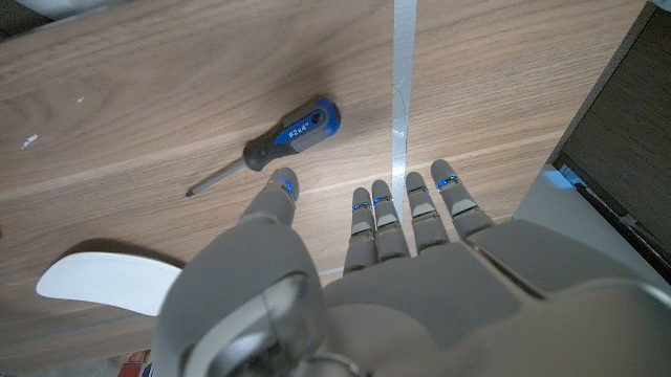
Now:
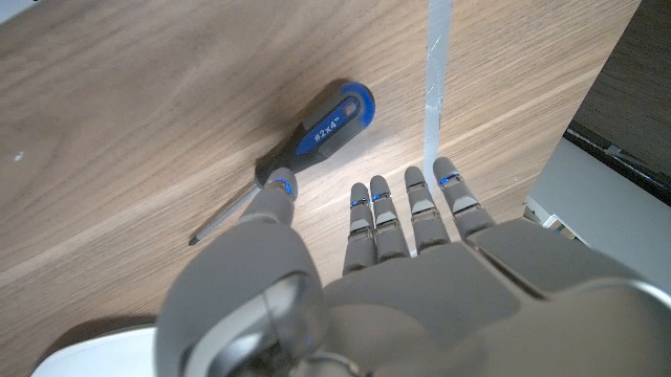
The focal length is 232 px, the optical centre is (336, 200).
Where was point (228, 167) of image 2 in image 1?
[224, 141]
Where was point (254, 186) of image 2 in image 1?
[241, 162]
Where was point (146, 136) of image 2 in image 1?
[167, 105]
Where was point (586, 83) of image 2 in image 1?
[549, 143]
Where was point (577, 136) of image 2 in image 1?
[594, 196]
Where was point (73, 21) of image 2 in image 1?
[134, 21]
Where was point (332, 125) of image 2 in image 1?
[303, 127]
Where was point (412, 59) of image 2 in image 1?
[380, 91]
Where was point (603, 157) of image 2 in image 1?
[616, 224]
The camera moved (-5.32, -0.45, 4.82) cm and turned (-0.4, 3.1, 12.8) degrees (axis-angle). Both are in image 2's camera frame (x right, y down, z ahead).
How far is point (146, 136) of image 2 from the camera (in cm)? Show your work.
Match in image 1: (167, 105)
Lens distortion: small, but non-square pixels can throw off triangulation
Estimated depth ~ 16.2 cm
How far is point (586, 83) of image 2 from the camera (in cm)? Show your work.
Match in image 1: (549, 143)
Lens distortion: small, but non-square pixels can throw off triangulation
Estimated depth ~ 28.1 cm
